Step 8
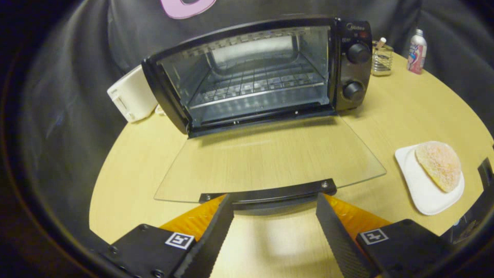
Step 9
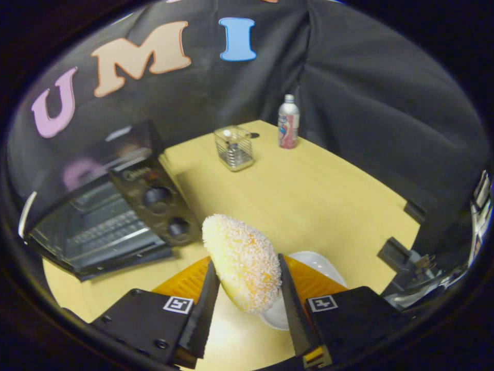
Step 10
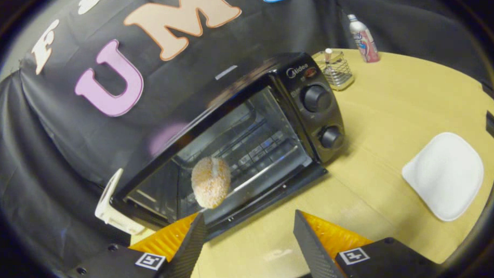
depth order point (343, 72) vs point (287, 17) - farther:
Point (287, 17).
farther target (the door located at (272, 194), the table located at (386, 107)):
The table.
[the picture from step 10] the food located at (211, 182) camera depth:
21.2 cm.
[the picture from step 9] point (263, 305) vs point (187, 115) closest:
Point (263, 305).
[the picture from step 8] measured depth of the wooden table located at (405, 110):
23.7 cm.
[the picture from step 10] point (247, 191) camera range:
26.0 cm.
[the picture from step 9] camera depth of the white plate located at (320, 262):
20.7 cm.
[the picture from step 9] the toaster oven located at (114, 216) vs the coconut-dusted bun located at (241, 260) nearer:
The coconut-dusted bun.
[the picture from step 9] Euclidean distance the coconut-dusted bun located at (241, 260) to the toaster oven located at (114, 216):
30.7 cm.
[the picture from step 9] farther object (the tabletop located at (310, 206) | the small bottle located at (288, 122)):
The small bottle.
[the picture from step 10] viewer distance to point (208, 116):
16.8 cm.
